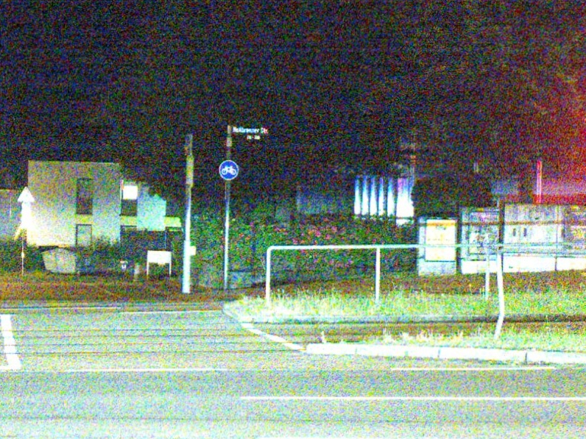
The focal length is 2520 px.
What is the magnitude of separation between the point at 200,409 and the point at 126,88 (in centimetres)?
6057

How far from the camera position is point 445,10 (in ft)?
169

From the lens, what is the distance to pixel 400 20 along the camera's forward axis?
5296 centimetres

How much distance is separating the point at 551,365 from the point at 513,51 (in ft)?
91.9

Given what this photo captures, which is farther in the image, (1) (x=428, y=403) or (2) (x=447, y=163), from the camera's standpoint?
(2) (x=447, y=163)

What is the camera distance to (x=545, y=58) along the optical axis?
51.4 m

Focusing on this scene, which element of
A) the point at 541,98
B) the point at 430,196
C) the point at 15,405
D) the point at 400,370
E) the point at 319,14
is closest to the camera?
the point at 15,405

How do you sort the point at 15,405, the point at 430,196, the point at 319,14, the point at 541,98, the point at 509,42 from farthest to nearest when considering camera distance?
1. the point at 430,196
2. the point at 319,14
3. the point at 541,98
4. the point at 509,42
5. the point at 15,405

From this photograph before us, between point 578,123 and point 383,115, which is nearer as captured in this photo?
point 578,123

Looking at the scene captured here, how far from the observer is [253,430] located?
17.9 metres

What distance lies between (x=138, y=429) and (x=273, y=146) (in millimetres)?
41220

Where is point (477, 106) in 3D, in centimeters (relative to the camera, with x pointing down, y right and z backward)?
(-232, 381, -5260)

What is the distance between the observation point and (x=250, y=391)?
69.1 ft

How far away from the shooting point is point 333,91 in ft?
190

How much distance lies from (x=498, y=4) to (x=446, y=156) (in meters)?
12.4

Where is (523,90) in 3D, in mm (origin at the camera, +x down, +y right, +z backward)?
(-2671, 4815, -53208)

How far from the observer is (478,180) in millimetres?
61744

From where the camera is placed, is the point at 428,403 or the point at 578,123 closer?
the point at 428,403

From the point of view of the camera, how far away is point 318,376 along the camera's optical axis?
75.1 feet

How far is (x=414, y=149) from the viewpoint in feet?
195

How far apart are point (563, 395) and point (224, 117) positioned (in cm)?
3857

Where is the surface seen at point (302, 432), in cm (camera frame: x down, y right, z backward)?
(148, 7, -1765)

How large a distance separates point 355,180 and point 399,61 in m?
12.9
